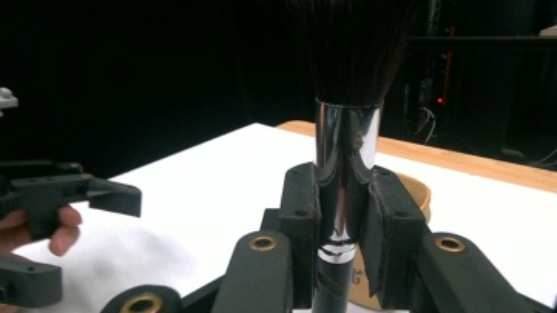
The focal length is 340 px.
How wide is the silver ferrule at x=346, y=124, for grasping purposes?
It's about 14 millimeters across.
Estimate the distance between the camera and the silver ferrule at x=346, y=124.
I'd say 83 millimeters.
